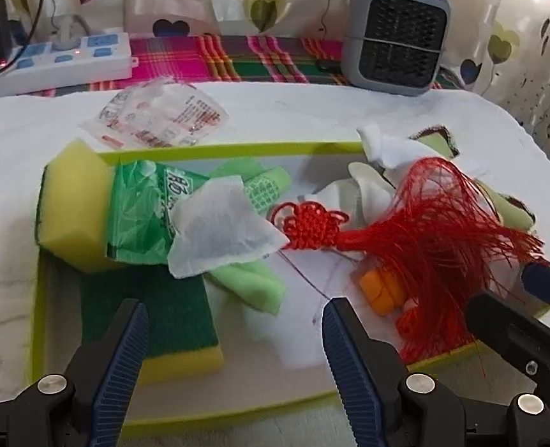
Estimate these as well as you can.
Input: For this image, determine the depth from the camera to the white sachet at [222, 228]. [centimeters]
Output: 17.5
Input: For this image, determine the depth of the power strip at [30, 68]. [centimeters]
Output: 30.9
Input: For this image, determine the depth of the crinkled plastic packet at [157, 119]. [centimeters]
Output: 28.0
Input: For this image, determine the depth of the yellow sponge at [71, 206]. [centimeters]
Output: 15.8
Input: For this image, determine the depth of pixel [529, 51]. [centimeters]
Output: 59.1
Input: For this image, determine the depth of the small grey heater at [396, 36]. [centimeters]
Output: 37.0
